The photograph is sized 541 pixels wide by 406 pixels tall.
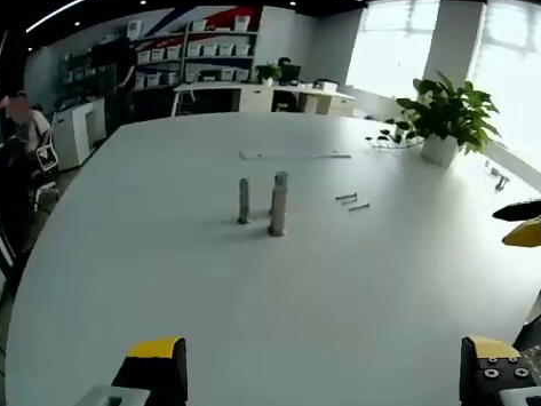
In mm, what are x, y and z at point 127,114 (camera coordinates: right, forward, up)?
(-2602, 3576, 1615)

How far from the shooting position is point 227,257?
0.920 ft

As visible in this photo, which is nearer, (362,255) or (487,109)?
(362,255)

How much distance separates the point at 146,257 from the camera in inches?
10.61

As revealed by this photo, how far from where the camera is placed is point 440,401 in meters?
0.119

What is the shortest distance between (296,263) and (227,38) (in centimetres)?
563.0

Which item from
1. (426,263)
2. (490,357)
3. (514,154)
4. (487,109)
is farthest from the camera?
(514,154)

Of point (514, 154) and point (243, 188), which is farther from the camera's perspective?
point (514, 154)

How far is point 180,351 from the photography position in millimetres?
90

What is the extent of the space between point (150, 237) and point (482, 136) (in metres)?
1.033

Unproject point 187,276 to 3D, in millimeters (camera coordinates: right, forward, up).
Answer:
(-96, 251, -77)

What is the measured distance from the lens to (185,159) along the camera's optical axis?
539 mm

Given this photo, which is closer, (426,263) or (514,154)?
(426,263)

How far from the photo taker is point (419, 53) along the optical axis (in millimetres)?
2396

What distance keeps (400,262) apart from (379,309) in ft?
0.317

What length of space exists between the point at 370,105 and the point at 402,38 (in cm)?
129.5

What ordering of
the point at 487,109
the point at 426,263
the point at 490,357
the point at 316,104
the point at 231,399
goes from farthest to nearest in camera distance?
the point at 316,104 > the point at 487,109 > the point at 426,263 > the point at 231,399 > the point at 490,357

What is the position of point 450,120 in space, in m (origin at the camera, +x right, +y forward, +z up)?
(0.594, 0.636, 0.315)

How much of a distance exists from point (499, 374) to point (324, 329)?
17.4 cm

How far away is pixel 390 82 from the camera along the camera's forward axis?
3.022 m

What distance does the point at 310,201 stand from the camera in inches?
15.99

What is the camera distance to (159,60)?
4.143m

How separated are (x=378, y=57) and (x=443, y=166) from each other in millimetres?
3480
